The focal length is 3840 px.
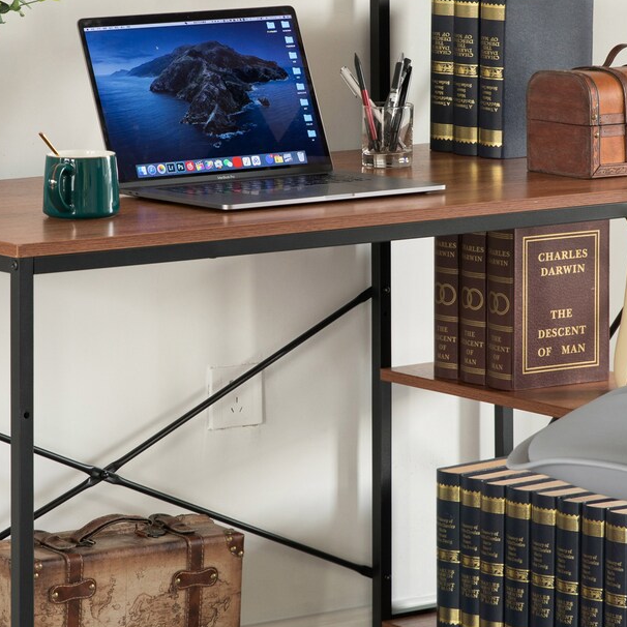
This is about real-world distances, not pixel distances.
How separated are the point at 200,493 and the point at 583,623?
2.23 ft

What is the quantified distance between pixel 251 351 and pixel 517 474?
0.46 m

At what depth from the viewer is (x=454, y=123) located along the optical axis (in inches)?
234

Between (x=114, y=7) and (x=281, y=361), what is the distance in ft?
2.32

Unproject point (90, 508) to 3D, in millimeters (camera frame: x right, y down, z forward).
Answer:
(-339, 297, 5848)

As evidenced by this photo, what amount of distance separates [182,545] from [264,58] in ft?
2.37

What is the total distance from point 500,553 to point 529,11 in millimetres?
831

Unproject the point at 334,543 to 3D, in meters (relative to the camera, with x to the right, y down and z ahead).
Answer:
(0.03, 0.37, 6.24)

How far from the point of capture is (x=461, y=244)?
586 centimetres

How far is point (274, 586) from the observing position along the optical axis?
20.1 feet

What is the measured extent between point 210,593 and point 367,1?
1045 mm

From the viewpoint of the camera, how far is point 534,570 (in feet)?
19.0

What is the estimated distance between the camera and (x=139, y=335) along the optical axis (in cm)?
584

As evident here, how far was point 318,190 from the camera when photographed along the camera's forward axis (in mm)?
5176

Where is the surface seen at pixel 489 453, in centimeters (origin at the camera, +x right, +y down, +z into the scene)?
(30, 24, 652)

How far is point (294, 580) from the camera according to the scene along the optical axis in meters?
6.17

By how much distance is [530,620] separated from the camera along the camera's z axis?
230 inches

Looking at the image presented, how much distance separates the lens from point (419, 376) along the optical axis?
6.00 m
